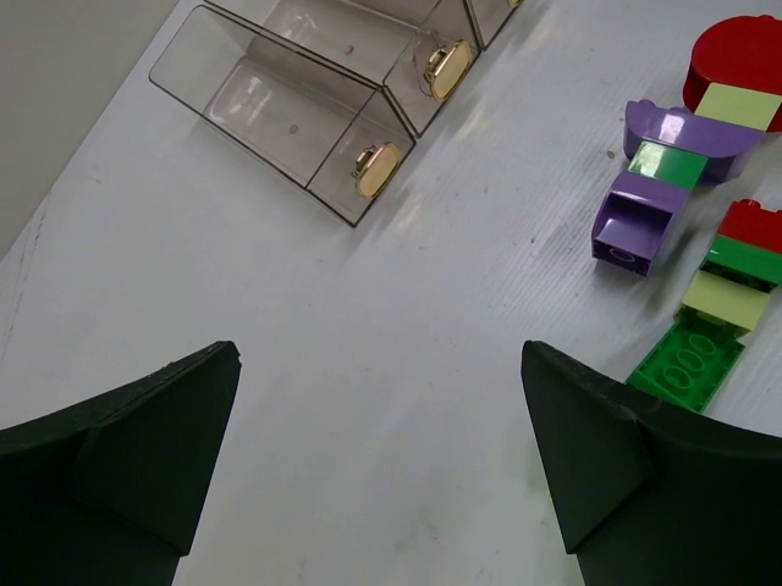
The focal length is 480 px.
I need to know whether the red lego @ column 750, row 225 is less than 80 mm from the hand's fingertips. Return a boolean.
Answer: false
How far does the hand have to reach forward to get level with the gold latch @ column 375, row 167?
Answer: 0.179 m
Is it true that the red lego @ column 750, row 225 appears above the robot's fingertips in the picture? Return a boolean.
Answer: true
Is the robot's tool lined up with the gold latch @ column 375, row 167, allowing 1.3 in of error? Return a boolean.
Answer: false
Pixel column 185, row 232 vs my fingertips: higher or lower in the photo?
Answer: higher
